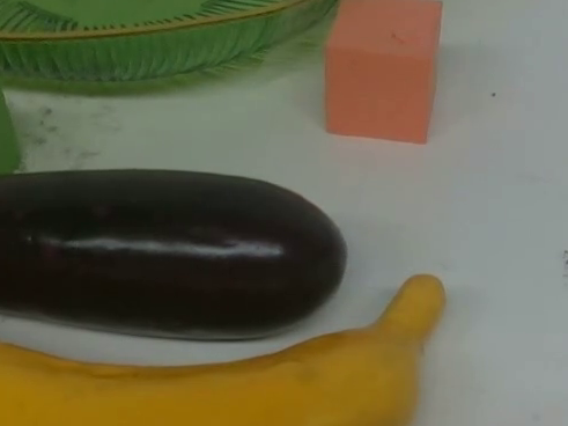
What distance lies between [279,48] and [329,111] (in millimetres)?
56

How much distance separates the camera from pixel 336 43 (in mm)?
338

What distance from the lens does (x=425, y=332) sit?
0.926ft

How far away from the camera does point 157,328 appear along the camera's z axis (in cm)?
28.3

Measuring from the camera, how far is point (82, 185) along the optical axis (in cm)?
28.5

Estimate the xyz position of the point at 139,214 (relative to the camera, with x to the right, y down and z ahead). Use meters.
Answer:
(-0.037, 0.001, 0.274)

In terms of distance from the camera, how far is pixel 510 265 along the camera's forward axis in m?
0.312

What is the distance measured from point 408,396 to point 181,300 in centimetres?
6.7

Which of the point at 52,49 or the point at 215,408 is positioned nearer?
the point at 215,408

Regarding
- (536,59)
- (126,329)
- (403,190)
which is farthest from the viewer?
(536,59)

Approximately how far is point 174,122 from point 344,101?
6.1cm

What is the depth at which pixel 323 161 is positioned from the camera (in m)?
0.351

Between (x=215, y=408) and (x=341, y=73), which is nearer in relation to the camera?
(x=215, y=408)

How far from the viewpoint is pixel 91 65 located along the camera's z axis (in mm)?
363

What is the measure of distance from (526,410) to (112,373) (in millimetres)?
107

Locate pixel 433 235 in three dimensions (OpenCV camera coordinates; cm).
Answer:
(4.6, 0.7, 32.3)

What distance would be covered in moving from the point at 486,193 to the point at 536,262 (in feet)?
0.111

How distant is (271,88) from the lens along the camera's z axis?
0.383 m

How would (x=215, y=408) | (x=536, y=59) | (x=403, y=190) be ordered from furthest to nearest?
(x=536, y=59), (x=403, y=190), (x=215, y=408)

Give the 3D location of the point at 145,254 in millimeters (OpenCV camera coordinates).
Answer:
(-35, 11, 272)

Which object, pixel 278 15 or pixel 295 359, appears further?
pixel 278 15

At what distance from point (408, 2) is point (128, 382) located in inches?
6.73

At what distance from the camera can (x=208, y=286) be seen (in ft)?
0.894
